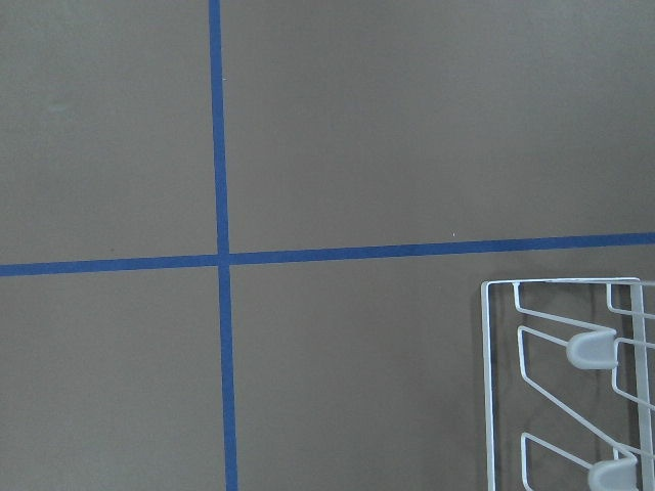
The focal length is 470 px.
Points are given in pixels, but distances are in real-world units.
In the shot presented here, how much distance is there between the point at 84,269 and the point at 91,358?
7.8 centimetres

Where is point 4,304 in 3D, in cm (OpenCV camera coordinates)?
(-28.5, 5.0, 41.8)

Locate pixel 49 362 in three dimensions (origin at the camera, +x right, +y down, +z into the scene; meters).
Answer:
(-0.243, 0.101, 0.414)

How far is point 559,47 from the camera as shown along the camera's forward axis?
422 mm

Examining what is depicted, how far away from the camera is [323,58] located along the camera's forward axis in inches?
16.71

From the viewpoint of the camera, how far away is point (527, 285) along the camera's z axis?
41.0 centimetres

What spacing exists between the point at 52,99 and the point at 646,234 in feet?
1.770

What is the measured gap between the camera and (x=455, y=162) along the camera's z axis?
16.45 inches

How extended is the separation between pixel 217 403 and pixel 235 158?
0.705ft

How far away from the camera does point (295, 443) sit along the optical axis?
40.7 centimetres

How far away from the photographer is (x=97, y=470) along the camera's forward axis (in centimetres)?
40.8

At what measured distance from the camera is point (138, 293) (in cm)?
41.6

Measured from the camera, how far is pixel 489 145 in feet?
1.372

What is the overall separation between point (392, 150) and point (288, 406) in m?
0.241

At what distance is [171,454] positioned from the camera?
1.339 ft

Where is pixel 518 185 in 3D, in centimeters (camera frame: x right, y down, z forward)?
(16.7, -5.4, 41.6)

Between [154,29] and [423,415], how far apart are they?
417 millimetres

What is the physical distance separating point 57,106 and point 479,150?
1.242 feet
